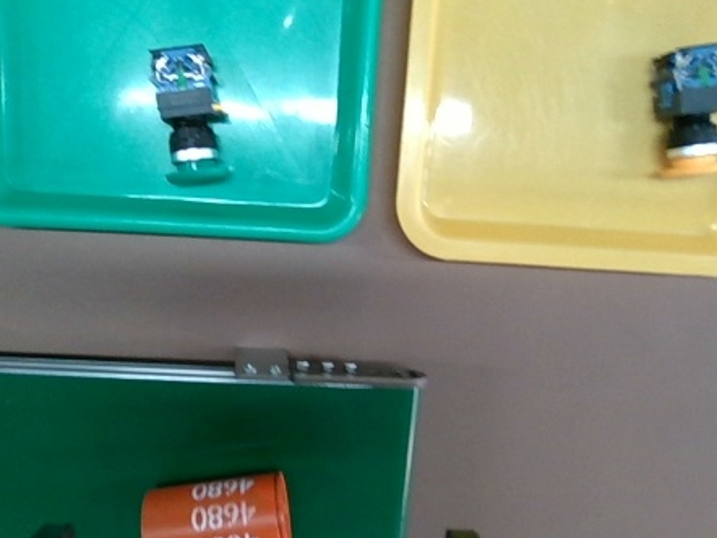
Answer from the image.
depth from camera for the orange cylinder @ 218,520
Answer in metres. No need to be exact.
That's 0.35 metres.
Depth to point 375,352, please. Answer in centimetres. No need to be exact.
Depth: 44 centimetres.
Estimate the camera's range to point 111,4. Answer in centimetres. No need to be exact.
I'd estimate 39 centimetres.
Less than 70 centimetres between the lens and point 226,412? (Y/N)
Y
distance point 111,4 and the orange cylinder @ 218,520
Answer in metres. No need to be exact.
The distance is about 0.32 metres.
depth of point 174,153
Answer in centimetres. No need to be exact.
It's about 38 centimetres away.
